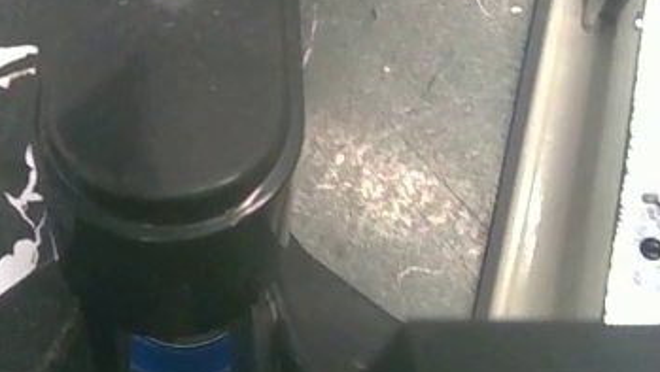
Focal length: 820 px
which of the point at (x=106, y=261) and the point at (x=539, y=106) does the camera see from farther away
the point at (x=539, y=106)
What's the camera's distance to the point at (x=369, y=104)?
171 millimeters
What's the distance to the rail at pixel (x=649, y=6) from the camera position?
148 millimeters
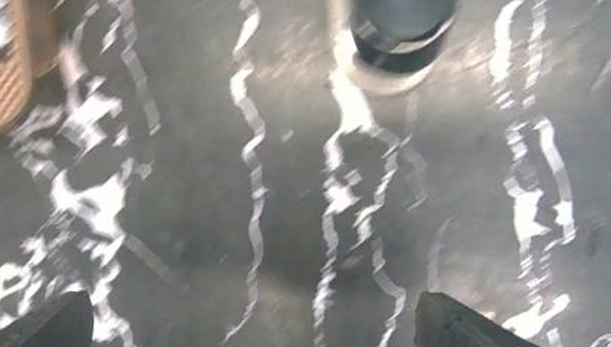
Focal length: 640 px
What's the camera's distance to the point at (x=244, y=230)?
232 millimeters
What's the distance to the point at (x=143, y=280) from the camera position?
236 millimeters
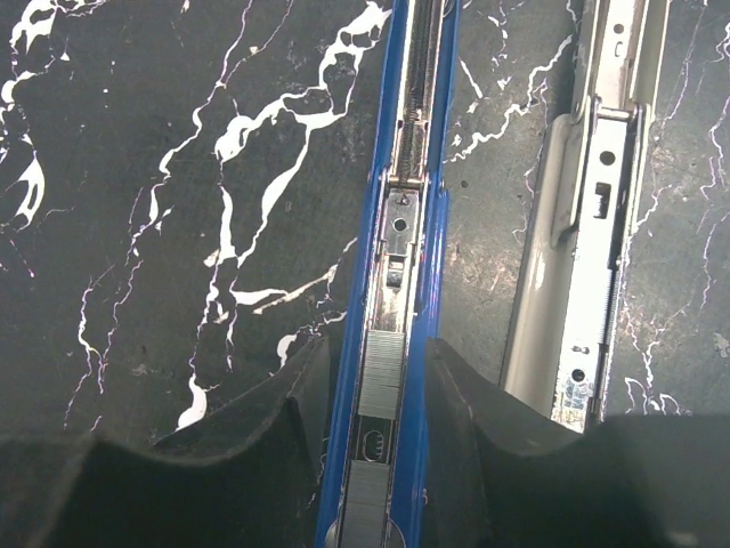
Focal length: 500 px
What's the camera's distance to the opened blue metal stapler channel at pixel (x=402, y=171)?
166 millimeters
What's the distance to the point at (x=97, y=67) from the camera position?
213 millimeters
